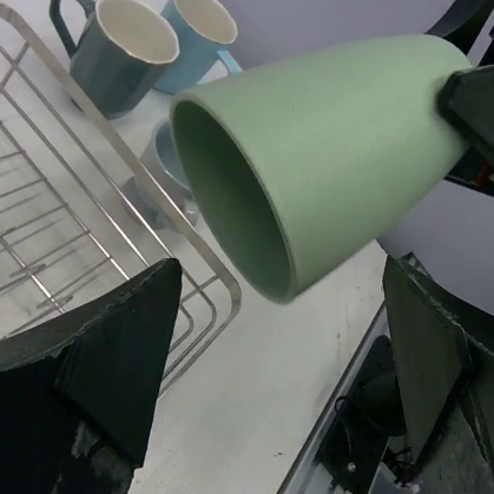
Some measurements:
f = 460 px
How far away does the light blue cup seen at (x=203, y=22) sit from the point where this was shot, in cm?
Roughly 54.1cm from the viewpoint.
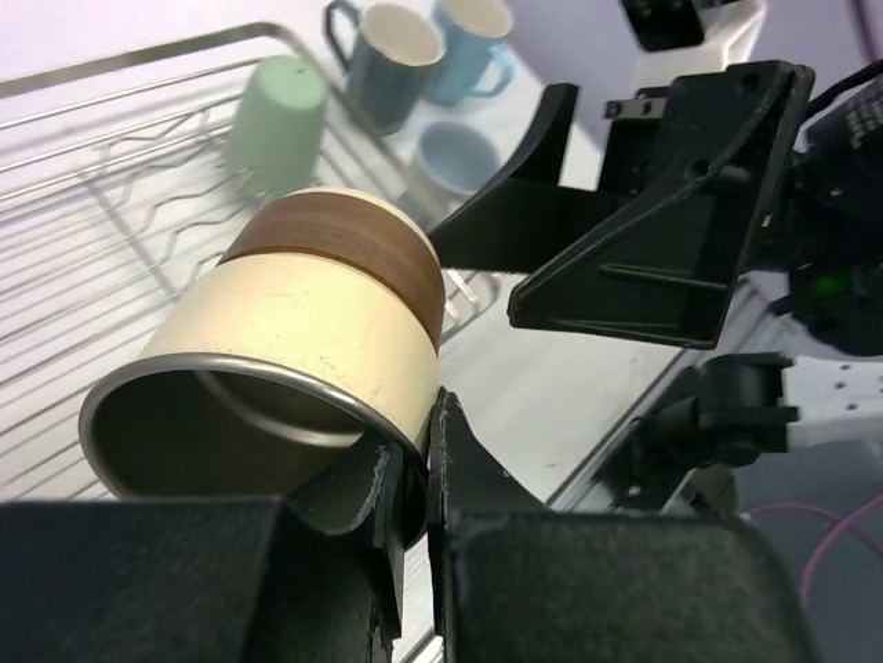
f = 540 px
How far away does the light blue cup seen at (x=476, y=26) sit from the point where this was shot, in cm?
Roughly 57.7cm from the viewpoint.
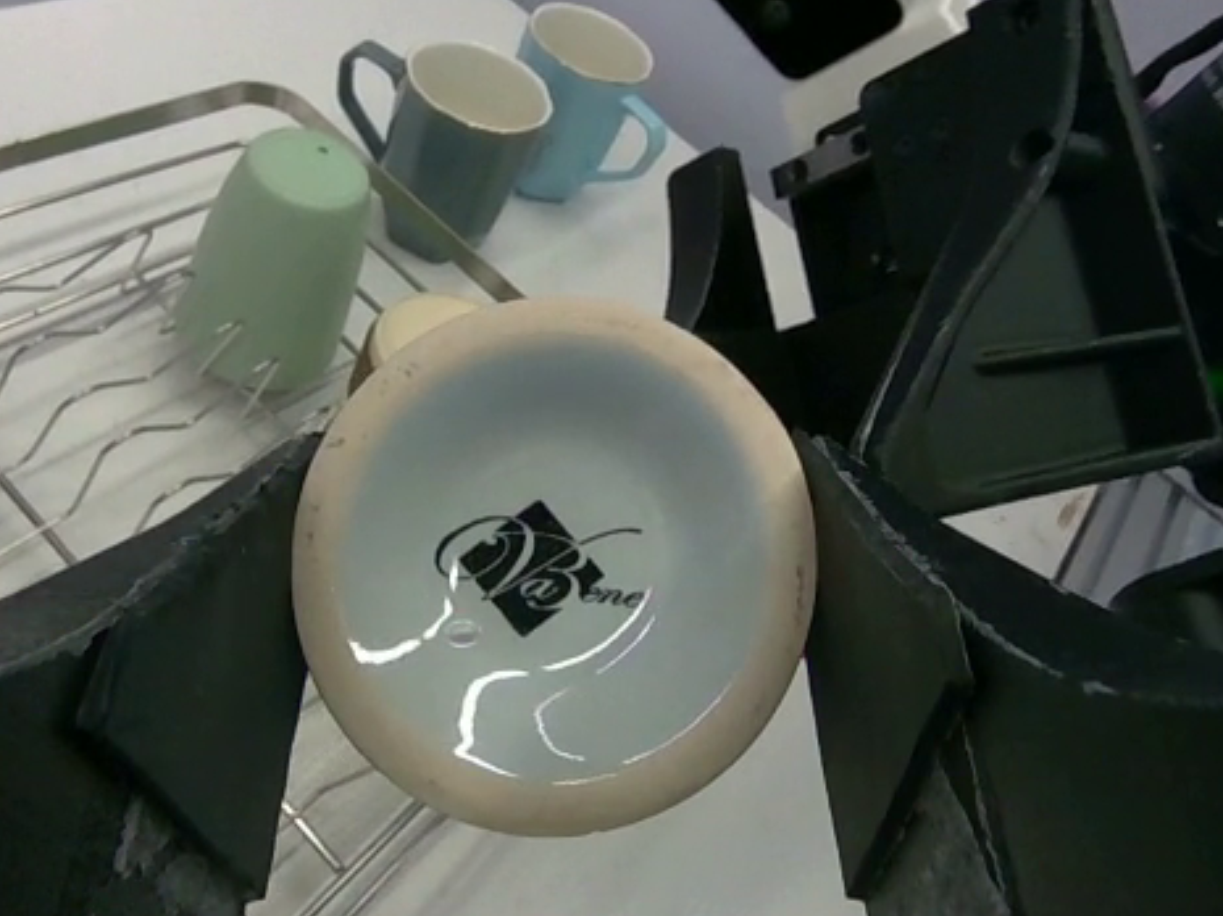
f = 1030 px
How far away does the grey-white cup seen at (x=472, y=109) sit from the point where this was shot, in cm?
Roughly 59.1cm from the viewpoint.
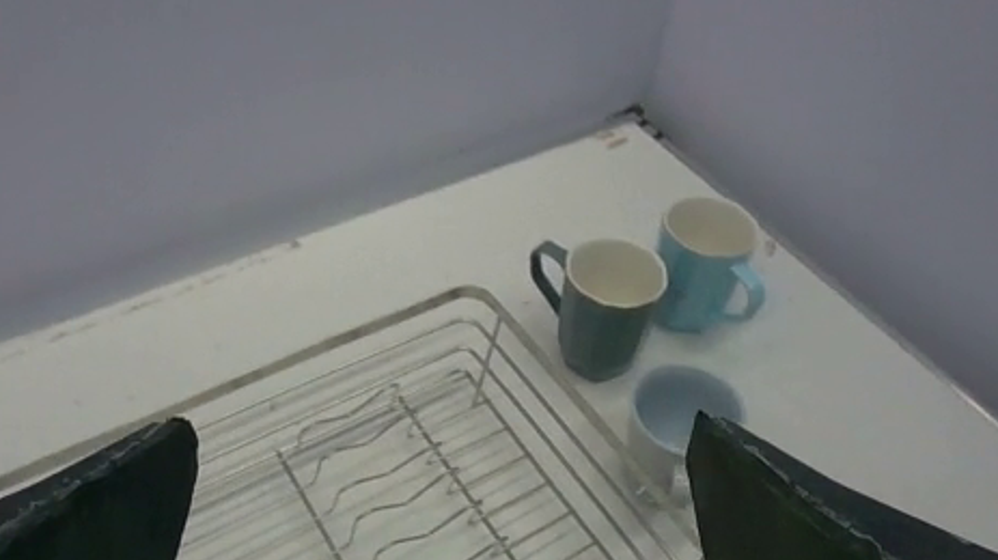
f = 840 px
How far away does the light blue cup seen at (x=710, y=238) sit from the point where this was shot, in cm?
Roughly 75.8cm from the viewpoint.
